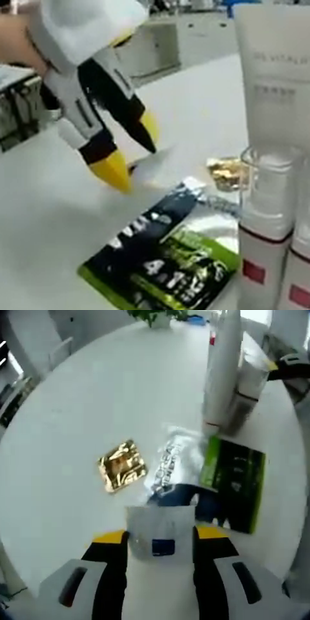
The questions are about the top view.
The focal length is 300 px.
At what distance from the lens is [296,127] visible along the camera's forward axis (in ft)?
0.458

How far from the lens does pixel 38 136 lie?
56.8 centimetres

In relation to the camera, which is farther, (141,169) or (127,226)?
(141,169)

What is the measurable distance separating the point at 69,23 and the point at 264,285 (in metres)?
0.216

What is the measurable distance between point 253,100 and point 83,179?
10.98 inches

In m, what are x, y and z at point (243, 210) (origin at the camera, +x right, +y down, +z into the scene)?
(0.045, 0.028, 0.145)

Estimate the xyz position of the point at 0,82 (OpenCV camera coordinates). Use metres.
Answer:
(-0.314, -0.153, 0.538)

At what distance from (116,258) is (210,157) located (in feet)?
0.621

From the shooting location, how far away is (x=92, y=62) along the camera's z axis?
0.275 meters

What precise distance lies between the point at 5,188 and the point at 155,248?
281 mm

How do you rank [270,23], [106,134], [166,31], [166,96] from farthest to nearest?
[166,31] > [166,96] > [106,134] > [270,23]

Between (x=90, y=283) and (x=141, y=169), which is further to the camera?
(x=141, y=169)

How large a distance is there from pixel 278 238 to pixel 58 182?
320mm

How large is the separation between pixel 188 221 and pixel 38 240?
0.521 feet

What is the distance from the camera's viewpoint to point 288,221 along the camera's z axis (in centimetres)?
13.2

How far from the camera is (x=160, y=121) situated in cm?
50.9

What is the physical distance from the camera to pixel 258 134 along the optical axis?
157mm

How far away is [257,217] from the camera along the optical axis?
13.7cm

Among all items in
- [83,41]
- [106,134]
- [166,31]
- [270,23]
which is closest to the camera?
[270,23]

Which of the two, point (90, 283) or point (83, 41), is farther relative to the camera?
point (90, 283)

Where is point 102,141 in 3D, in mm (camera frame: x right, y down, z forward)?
(-45, -12, 253)

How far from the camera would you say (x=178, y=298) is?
7.92 inches

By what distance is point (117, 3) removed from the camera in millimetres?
207
